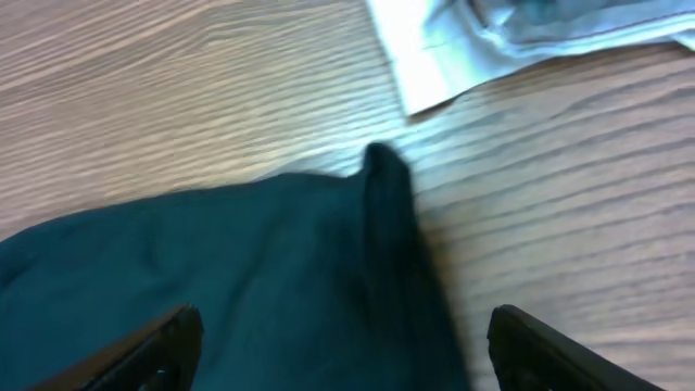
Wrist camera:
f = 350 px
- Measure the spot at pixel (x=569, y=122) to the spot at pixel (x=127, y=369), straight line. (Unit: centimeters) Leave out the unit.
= 20.1
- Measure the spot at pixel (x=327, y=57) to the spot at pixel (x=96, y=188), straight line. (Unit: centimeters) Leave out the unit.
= 17.1
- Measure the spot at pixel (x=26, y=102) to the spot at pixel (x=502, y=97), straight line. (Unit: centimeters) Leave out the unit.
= 30.3
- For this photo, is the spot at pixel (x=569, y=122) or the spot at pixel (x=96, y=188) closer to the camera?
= spot at pixel (x=569, y=122)
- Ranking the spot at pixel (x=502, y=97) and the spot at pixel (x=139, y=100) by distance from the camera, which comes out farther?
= spot at pixel (x=139, y=100)
